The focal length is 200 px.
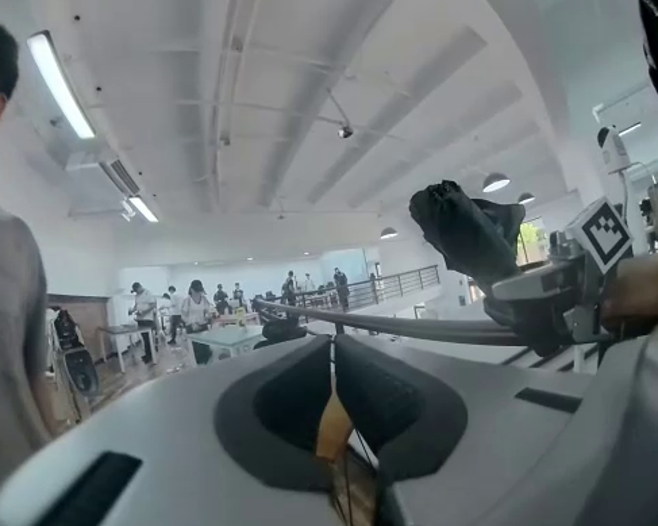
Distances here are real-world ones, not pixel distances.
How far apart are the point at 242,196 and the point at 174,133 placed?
253.5 centimetres

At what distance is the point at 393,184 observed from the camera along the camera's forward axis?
4.982 meters

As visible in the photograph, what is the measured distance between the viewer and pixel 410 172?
14.386ft

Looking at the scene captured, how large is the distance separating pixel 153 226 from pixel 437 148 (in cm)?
675.5

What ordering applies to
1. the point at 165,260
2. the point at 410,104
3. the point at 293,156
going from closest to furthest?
the point at 410,104 → the point at 293,156 → the point at 165,260

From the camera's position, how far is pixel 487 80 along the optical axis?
1803mm

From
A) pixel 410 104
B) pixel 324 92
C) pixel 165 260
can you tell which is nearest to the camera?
pixel 324 92

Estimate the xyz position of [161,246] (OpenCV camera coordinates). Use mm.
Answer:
(-4018, -285, 4092)

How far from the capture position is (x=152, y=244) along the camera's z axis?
3984 millimetres

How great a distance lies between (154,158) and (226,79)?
5.918 feet

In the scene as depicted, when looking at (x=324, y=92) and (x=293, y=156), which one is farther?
(x=293, y=156)

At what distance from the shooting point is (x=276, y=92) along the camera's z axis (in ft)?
6.228

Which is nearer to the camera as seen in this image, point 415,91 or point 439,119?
point 415,91

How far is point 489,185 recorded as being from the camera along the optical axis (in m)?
2.790

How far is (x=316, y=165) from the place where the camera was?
393.9cm

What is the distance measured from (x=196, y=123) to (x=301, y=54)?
5.108ft

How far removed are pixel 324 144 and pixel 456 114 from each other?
240.0cm

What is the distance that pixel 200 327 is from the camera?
294.0 cm

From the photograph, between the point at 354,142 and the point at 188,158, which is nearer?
the point at 188,158

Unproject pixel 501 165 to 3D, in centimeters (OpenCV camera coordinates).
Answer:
(467.7, -247.4, 410.2)

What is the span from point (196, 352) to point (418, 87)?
5074 mm

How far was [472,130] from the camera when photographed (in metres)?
2.926

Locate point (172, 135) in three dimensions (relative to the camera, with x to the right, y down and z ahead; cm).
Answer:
(-210.1, -162.2, 198.6)
